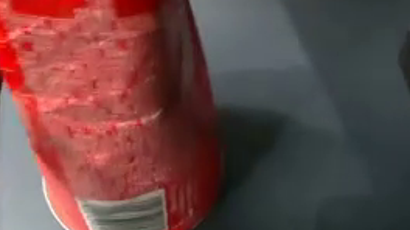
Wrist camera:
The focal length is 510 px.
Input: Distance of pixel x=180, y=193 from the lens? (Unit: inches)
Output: 6.1
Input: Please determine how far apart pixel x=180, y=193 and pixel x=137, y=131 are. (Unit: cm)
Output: 3.8
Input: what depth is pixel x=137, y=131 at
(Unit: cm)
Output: 12.3
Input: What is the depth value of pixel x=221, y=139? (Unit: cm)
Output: 21.8
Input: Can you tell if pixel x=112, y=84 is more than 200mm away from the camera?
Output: no
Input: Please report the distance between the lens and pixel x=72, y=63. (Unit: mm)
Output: 102
